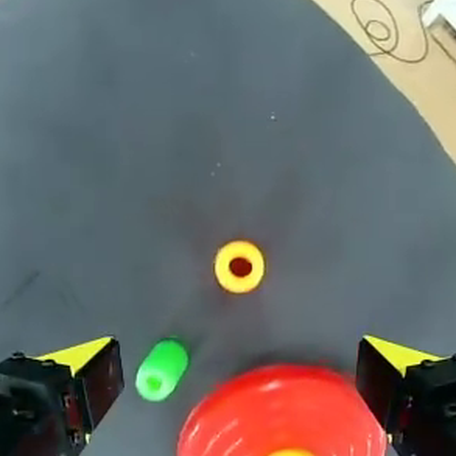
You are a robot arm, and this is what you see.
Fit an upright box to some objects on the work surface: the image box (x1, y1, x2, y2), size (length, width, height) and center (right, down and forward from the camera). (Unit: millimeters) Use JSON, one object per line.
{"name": "green plastic cylinder", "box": [135, 339, 188, 402], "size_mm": [30, 26, 53], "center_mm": [-43, 95, 208]}

